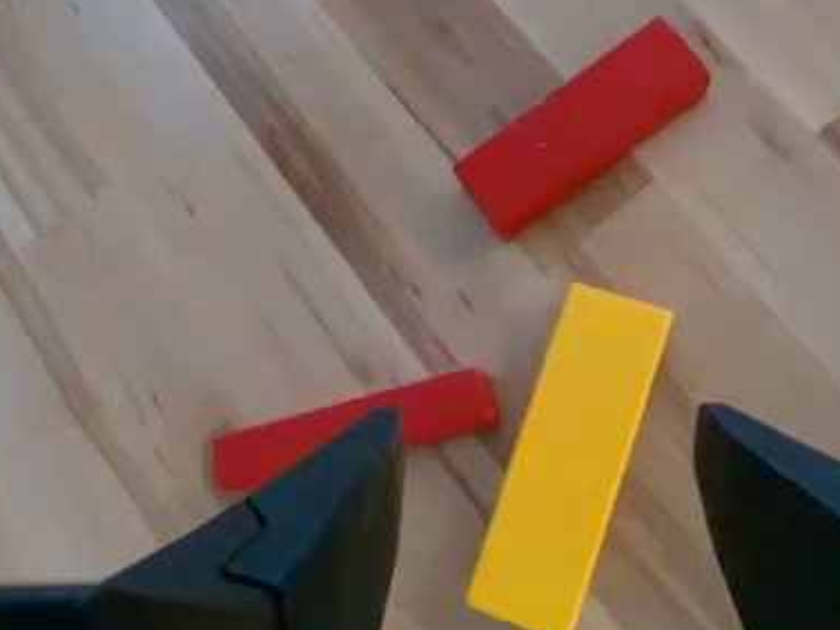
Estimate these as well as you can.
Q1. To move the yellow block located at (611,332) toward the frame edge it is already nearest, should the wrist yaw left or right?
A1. left

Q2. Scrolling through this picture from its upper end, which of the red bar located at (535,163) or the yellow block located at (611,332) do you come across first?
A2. the red bar

